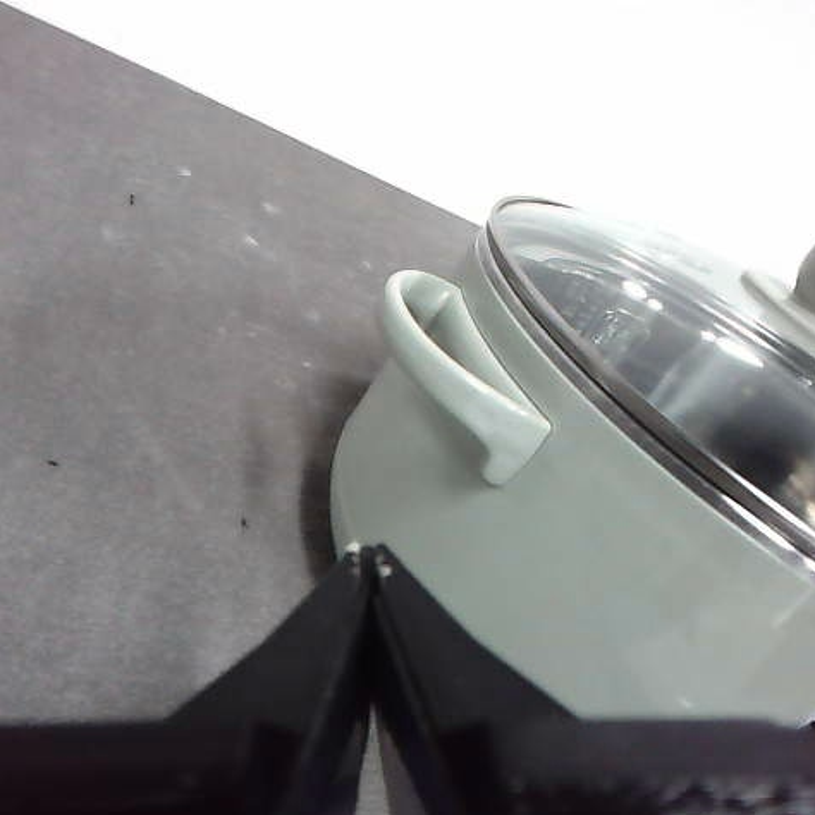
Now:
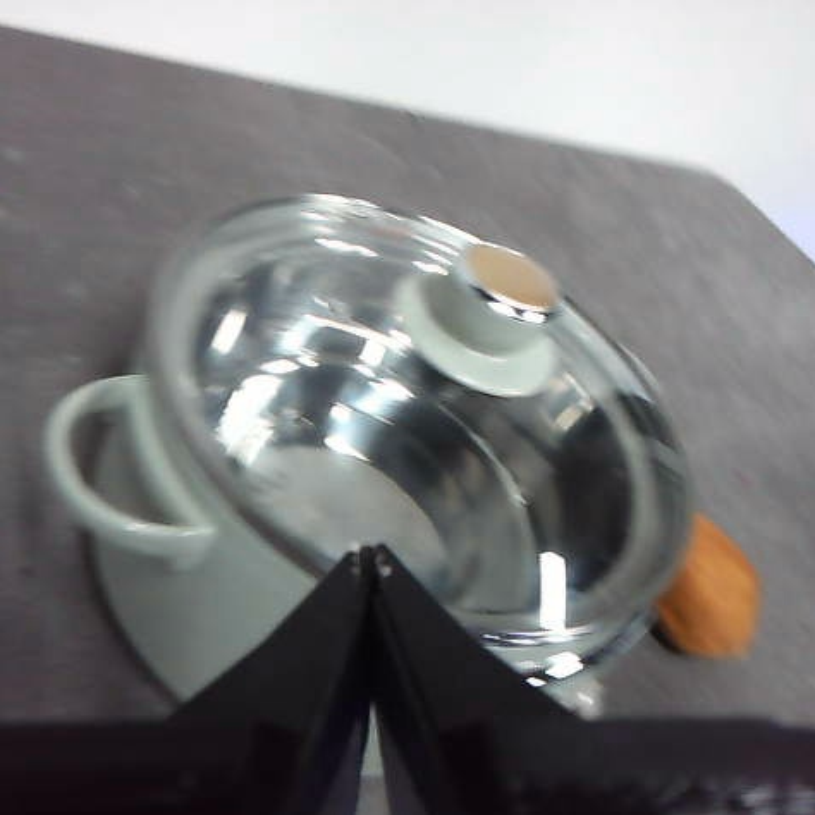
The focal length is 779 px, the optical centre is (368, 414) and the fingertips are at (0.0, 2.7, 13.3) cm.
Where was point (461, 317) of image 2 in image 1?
out of view
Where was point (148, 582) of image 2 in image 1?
[437, 501]
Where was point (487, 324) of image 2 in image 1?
out of view
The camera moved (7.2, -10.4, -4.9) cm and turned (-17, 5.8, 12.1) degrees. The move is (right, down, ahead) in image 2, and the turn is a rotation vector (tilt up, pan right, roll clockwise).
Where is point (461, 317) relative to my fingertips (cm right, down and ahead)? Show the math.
In image 1: out of view, so can't triangulate
Estimated depth ≈ 28.8 cm
Right of the camera = (x - centre x) × depth / focal length = (461 - 368) × 28.8 / 779 = 3.4 cm
Down from the camera = (y - centre y) × depth / focal length = (317 - 414) × 28.8 / 779 = -3.6 cm
Offset = (right, down, depth) - fingertips = (3.4, -3.6, 28.8) - (0.0, 2.7, 13.3) = (3.4, -6.3, 15.5) cm
Between the fingers? no
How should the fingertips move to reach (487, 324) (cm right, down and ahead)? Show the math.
In image 1: out of view, so can't triangulate
Estimated depth ≈ 28.2 cm
Right of the camera = (x - centre x) × depth / focal length = (487 - 368) × 28.2 / 779 = 4.3 cm
Down from the camera = (y - centre y) × depth / focal length = (324 - 414) × 28.2 / 779 = -3.3 cm
Offset = (right, down, depth) - fingertips = (4.3, -3.3, 28.2) - (0.0, 2.7, 13.3) = (4.3, -6.0, 14.9) cm
Between the fingers? no
